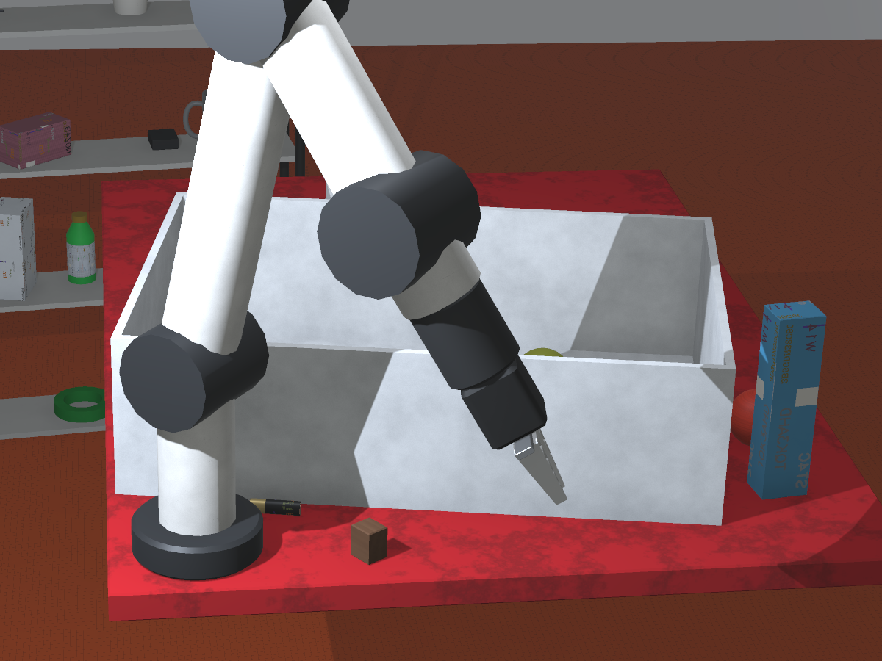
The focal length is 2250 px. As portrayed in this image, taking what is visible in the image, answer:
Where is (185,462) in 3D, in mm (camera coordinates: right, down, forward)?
(-234, 121, 2065)

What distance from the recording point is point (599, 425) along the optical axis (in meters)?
2.18

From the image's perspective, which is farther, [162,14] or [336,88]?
[162,14]

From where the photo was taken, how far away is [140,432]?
86.94 inches

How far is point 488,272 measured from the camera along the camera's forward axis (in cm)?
254.4

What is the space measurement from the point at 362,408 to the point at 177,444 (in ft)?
0.69

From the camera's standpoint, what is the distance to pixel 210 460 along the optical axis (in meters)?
2.07

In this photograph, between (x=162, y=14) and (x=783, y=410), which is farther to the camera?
(x=162, y=14)

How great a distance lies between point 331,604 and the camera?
2.10 metres

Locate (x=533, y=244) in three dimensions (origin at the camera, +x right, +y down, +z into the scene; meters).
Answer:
(0.104, -0.097, 2.527)

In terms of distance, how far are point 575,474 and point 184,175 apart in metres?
3.67

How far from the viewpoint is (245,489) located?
7.310ft

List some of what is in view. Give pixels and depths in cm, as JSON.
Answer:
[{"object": "box", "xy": [786, 399], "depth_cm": 222.5}]

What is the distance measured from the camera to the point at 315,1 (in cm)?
184.9

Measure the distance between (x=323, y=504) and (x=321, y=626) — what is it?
62.75 inches

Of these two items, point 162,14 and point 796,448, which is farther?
point 162,14

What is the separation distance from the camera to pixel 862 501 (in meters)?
2.27

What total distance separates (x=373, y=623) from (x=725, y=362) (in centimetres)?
174.9
